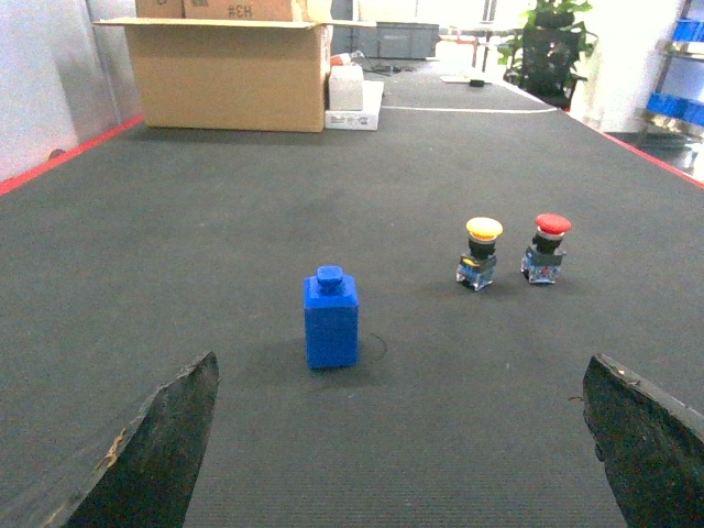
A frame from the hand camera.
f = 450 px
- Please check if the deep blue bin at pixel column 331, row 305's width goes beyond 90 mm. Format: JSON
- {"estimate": false}
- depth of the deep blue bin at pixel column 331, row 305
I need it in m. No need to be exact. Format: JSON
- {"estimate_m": 0.37}
